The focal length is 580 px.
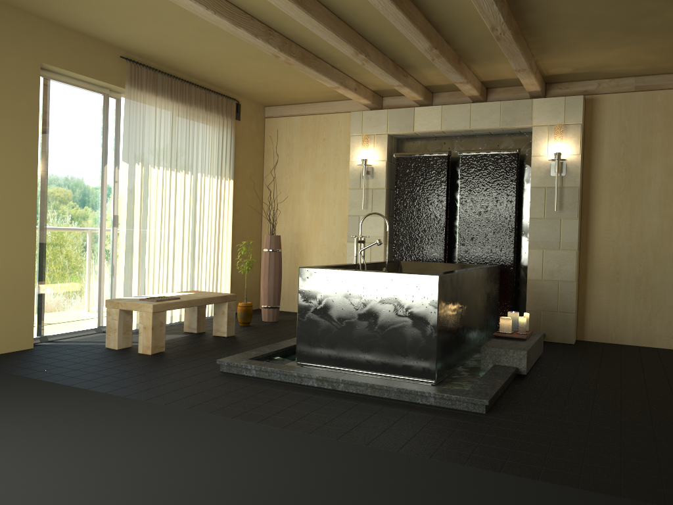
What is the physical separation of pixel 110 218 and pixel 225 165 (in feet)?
5.41

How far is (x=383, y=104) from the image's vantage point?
22.7 feet

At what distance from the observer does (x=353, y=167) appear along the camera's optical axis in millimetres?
6729

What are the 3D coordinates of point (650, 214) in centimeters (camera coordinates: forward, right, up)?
(569, 307, 28)

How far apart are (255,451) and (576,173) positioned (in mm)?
4389

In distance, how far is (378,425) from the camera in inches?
121

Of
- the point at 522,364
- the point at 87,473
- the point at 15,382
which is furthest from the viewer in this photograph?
the point at 522,364

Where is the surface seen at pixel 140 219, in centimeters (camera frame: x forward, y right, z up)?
(568, -191, 23)

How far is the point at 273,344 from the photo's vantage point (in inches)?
188

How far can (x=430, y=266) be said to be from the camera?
5.86m

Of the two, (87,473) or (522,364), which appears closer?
(87,473)

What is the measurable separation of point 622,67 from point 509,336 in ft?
9.40

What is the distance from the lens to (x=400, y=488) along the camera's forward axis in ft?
7.55

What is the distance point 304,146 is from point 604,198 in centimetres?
355

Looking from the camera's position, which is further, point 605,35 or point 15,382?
point 605,35

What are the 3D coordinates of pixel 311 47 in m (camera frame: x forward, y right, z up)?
(5.18, -0.22, 1.75)

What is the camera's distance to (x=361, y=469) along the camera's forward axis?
2.48 m

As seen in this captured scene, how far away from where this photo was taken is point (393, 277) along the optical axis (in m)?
3.97

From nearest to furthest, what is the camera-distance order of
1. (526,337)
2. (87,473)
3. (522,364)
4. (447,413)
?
(87,473) < (447,413) < (522,364) < (526,337)

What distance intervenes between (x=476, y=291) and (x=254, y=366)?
6.49ft

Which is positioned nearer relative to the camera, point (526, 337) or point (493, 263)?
point (526, 337)

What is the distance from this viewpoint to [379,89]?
6572 mm

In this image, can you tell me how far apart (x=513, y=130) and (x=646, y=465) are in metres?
4.14
